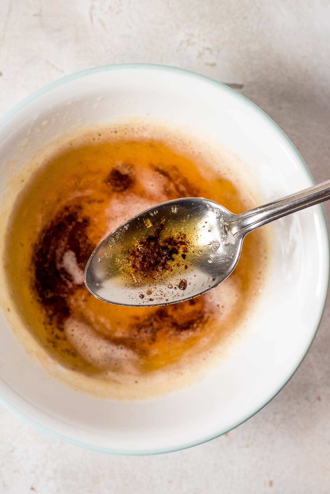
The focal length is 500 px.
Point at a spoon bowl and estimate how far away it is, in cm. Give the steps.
Position in the image: (176, 271)
Edges: (86, 285), (240, 234)
Size in the image = sqrt((240 - 86)**2 + (285 - 234)**2) = 162 px
Actual size ~ 6.1 cm
Distance = focal length * actual size / size in the image = 500 * 6.1 / 162 = 18.8 cm
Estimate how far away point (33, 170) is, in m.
0.197
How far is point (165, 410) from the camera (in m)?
0.194
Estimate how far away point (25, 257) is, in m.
0.208
